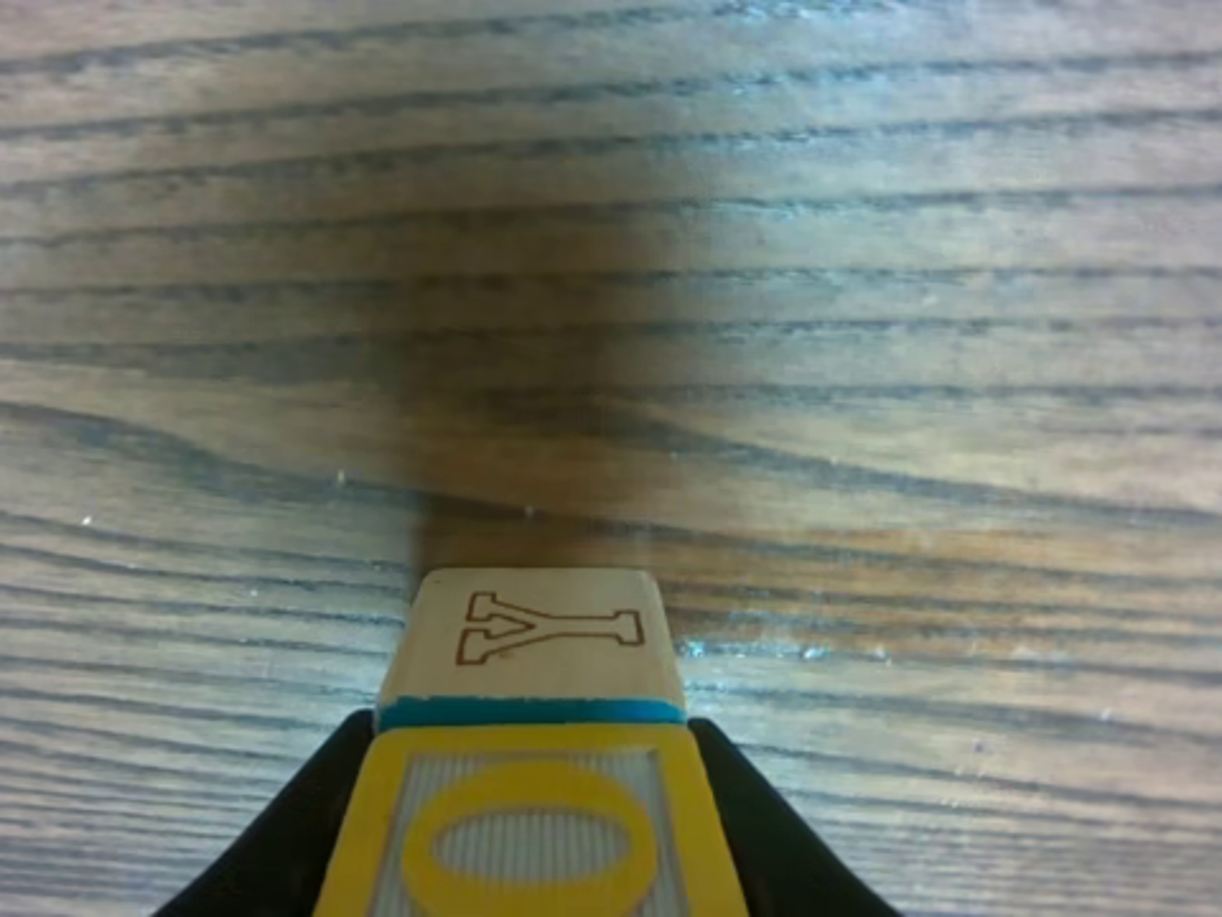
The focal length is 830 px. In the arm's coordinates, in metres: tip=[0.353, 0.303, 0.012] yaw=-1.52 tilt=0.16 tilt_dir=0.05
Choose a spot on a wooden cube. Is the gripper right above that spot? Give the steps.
Wooden cube: pixel (533, 645)
Spot straight below the gripper: (557, 678)
Offset right in the image ≈ -0.003 m
Offset up in the image ≈ 0.016 m
Image right, in the arm's axes = (cos(yaw), sin(yaw)) = (cos(-1.52), sin(-1.52)) = (0.051, -0.999)
Image up, in the arm's axes = (-sin(yaw), cos(yaw)) = (0.999, 0.051)
Move = offset right · image right + offset up · image up = -0.003 · (0.051, -0.999) + 0.016 · (0.999, 0.051) = (0.016, 0.004) m
Target = tip + move = (0.353, 0.303) + (0.016, 0.004) = (0.369, 0.307) m
Length of the move = √(0.016² + 0.004²) = 0.016 m
Lined up (within 0.02 m)? 0.016 < 0.02, so yes
